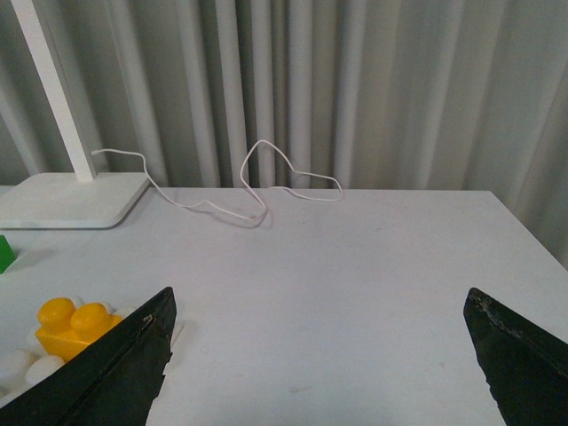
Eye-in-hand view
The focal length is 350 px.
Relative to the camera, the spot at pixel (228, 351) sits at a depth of 32.2 cm.
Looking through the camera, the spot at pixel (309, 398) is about 28.3 cm away.
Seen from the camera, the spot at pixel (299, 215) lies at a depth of 52.7 cm.
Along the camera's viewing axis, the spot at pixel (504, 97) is 55.4 cm out.
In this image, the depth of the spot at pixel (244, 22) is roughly 51.6 cm.
